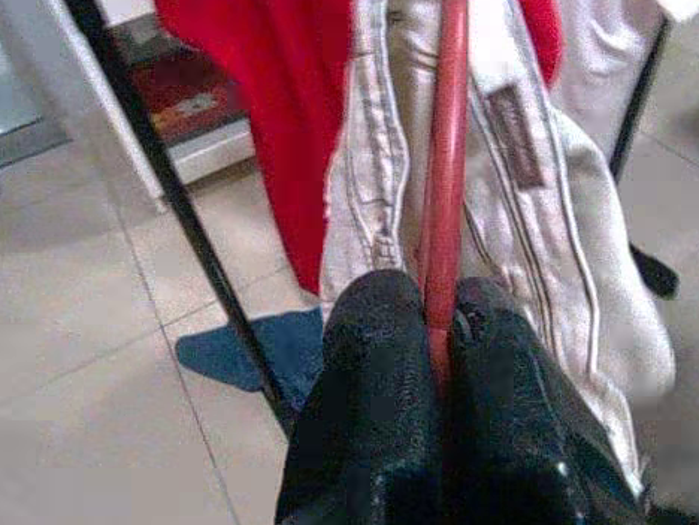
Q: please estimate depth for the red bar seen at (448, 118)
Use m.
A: 0.09 meters.
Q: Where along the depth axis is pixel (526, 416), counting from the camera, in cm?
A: 6 centimeters.
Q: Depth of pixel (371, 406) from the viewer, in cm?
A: 6 centimeters.
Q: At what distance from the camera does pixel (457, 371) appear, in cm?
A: 7 centimeters.
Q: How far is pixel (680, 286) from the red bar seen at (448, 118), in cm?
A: 107 centimeters.
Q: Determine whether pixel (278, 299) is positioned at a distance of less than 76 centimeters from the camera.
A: No.
